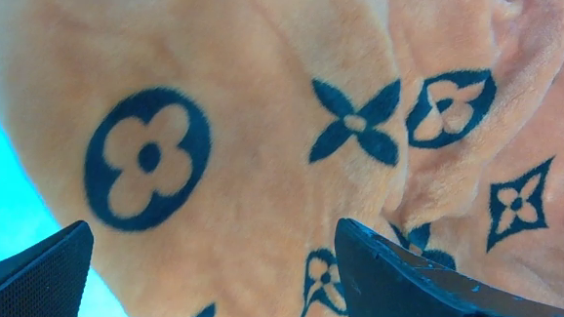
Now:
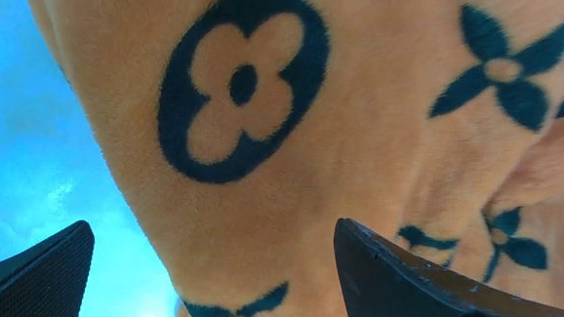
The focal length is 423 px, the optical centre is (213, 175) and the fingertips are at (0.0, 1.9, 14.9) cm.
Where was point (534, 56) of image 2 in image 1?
[371, 111]
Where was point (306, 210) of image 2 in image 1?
[220, 244]
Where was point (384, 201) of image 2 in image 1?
[288, 231]
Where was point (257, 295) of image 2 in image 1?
[190, 315]
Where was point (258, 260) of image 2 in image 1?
[185, 288]
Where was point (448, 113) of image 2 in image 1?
[325, 157]
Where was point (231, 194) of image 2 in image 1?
[151, 238]
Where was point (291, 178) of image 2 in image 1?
[202, 221]
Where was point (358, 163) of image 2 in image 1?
[257, 204]
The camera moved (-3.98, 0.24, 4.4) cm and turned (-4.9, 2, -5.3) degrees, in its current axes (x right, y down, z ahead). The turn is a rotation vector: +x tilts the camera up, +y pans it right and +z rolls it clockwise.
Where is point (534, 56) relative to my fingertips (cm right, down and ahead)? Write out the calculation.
Same point in image 1: (371, 111)
Lens distortion: small
Corrected for the turn = (371, 111) rotated by (4.9, -2, 5.3) degrees = (364, 89)
Disparity in x = 364 - 534 = -170 px
Pixels from centre = 364 - 213 = 151 px
Depth = (focal length * move right - pixels from centre * move ahead) / disparity = (423 * (-3.98) - 151 * 4.4) / (-170) = (-1683.54 - 664.4) / (-170) = -2347.94 / (-170) = 13.8 cm
Right of the camera: about 10.6 cm
Down from the camera: about -4.0 cm
From the fingertips = (right, down, depth) - fingertips = (10.6, -4.0, 13.8) - (0.0, 1.9, 14.9) = (10.6, -5.9, -1.1) cm
Would closing now pinch that exact spot? no
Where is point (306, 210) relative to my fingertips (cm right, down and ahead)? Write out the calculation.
Same point in image 1: (220, 244)
Lens distortion: small
Corrected for the turn = (220, 244) rotated by (4.9, -2, 5.3) degrees = (201, 207)
Disparity in x = 201 - 306 = -105 px
Pixels from centre = 201 - 213 = -12 px
Depth = (focal length * move right - pixels from centre * move ahead) / disparity = (423 * (-3.98) - (-12) * 4.4) / (-105) = (-1683.54 - (-52.8)) / (-105) = -1630.74 / (-105) = 15.5 cm
Right of the camera = (x - centre x) * depth / focal length = (306 - 213) * 15.5 / 423 = 3.4 cm
Down from the camera = (y - centre y) * depth / focal length = (210 - 175) * 15.5 / 423 = 1.3 cm
From the fingertips = (right, down, depth) - fingertips = (3.4, 1.3, 15.5) - (0.0, 1.9, 14.9) = (3.4, -0.6, 0.6) cm
Would closing now pinch that exact spot? maybe
